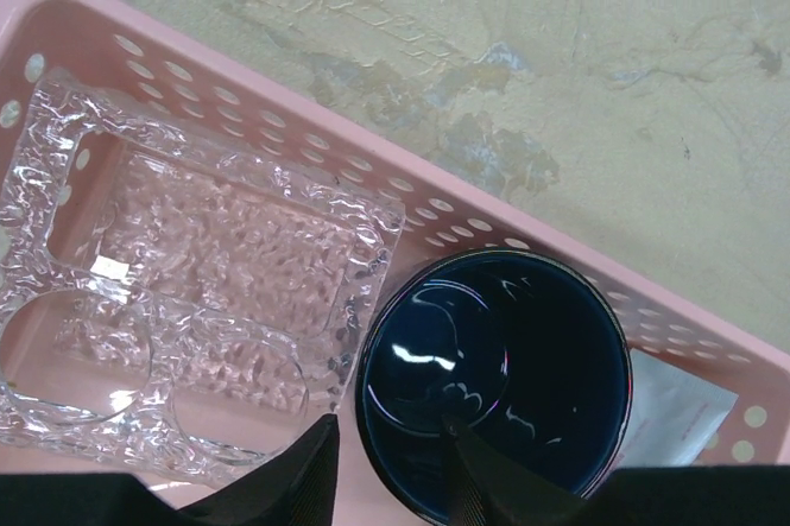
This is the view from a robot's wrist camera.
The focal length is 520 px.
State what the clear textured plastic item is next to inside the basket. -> It is next to the dark blue round container.
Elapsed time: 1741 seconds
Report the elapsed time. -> 1741 seconds
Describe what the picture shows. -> A pink perforated basket on a worn, pale surface holds a clear textured plastic tray, a dark blue round container and a small pale packet, with black gripper fingers at the bottom edge.
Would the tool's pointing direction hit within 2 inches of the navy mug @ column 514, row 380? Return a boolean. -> False
